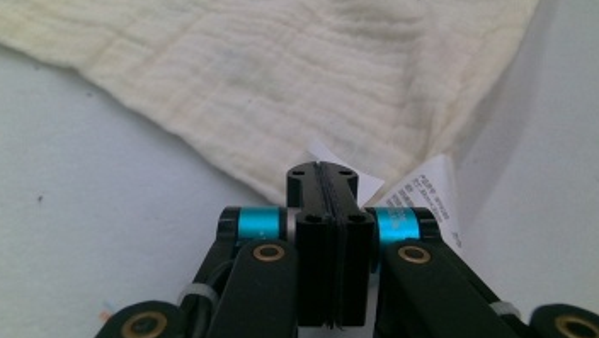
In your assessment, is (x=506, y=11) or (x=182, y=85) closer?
(x=182, y=85)

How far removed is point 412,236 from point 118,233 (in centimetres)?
9.2

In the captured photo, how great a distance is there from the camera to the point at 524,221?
0.125 meters

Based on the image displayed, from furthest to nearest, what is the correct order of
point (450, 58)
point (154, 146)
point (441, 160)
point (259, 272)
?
point (450, 58)
point (154, 146)
point (441, 160)
point (259, 272)

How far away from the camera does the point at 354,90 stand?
0.497 ft

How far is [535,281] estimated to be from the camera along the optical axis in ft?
0.378

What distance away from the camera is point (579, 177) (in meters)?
0.135

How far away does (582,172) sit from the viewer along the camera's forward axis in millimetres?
136

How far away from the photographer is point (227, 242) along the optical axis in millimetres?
82

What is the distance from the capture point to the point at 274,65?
15.8cm

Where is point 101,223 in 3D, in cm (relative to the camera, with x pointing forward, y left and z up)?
(12.0, 6.6, -1.8)

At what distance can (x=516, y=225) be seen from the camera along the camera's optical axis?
12.4 cm

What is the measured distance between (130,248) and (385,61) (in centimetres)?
12.4

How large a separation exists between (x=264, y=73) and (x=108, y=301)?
0.337 ft

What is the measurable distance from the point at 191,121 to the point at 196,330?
0.099 meters

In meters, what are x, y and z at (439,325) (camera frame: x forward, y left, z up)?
(0.055, -0.021, -0.023)

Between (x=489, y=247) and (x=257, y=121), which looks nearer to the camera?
(x=489, y=247)

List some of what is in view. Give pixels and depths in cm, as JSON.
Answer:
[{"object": "white care label", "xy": [431, 196], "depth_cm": 10.1}, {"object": "cloth", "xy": [305, 56], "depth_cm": 16.1}]
